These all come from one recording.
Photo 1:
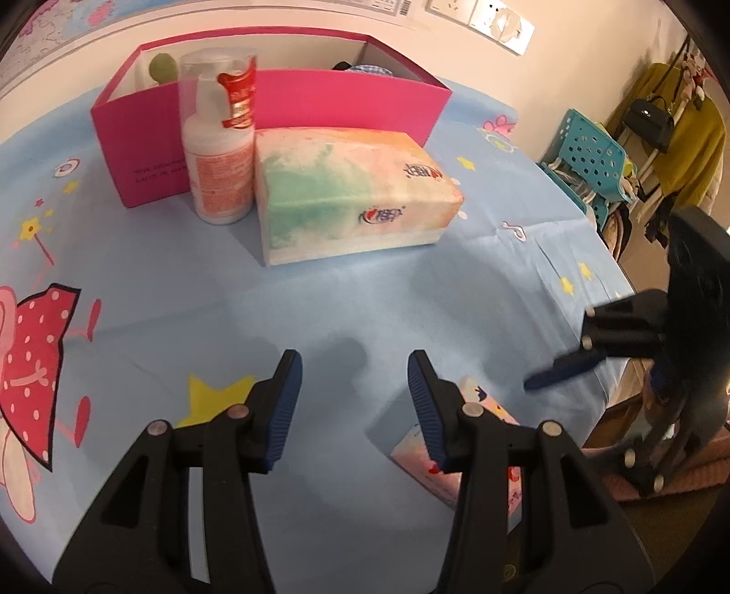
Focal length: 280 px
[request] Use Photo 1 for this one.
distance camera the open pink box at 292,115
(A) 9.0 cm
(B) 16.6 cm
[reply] (B)
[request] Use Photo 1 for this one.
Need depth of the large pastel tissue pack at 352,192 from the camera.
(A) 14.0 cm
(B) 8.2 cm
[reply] (A)
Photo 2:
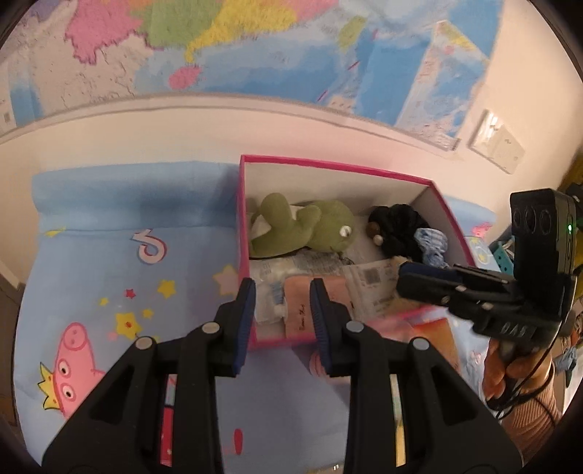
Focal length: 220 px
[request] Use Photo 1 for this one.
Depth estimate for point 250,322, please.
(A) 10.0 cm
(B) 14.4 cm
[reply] (B)
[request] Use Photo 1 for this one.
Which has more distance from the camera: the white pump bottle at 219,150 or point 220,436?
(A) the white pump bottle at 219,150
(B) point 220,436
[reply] (A)
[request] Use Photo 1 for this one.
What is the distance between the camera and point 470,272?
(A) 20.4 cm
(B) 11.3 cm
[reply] (A)
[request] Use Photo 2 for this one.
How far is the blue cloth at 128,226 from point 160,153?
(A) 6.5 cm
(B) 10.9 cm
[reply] (B)
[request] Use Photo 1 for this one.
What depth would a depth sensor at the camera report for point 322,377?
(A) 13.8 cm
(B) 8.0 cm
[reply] (A)
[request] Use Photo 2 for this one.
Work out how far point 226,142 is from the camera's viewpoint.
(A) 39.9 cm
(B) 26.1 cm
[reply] (B)
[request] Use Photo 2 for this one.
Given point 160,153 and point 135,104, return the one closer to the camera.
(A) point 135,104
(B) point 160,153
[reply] (A)
